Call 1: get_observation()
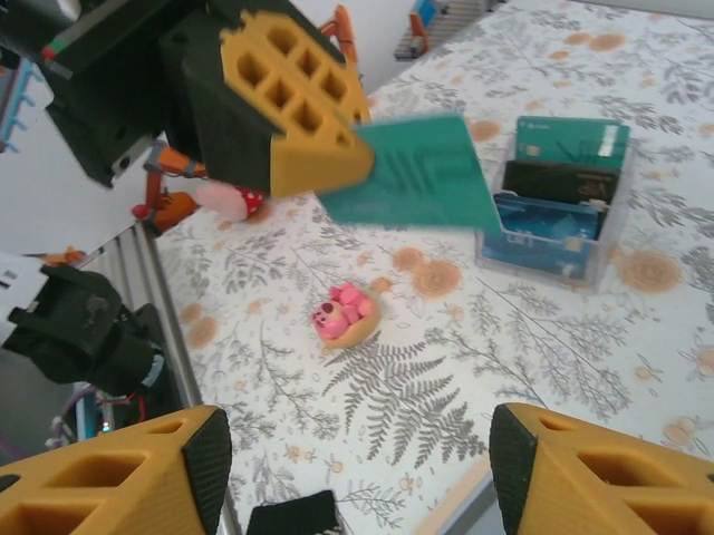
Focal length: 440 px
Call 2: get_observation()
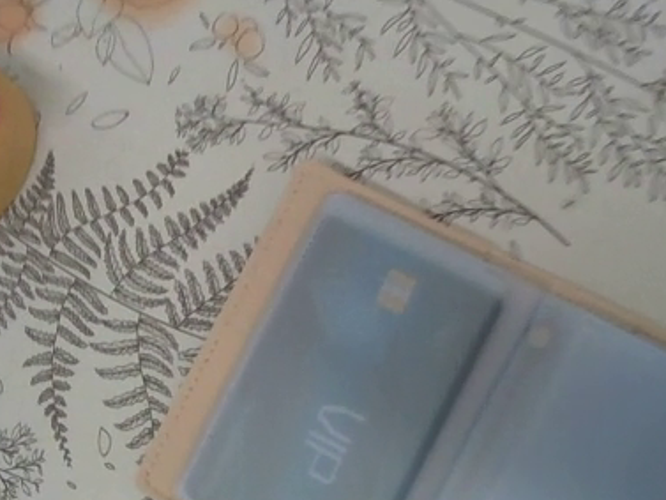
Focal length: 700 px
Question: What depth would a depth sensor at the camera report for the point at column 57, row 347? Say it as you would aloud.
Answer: Twenty-two centimetres.

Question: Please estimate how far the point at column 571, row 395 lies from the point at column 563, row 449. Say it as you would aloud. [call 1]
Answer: Twenty-eight centimetres.

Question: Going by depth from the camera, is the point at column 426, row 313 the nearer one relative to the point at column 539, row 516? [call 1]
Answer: No.

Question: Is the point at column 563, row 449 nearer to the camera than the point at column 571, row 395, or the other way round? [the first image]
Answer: The point at column 563, row 449.

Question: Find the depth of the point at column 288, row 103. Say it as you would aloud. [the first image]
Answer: Sixteen centimetres.

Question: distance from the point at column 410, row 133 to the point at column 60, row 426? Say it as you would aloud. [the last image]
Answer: Fourteen centimetres.

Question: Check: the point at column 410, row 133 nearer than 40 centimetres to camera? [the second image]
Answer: Yes.

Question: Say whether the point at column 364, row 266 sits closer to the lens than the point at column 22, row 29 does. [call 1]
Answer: No.

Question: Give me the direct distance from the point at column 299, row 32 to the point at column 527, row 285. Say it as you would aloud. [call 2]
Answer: Ten centimetres.

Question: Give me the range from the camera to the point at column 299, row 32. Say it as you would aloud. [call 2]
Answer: Twenty-two centimetres.

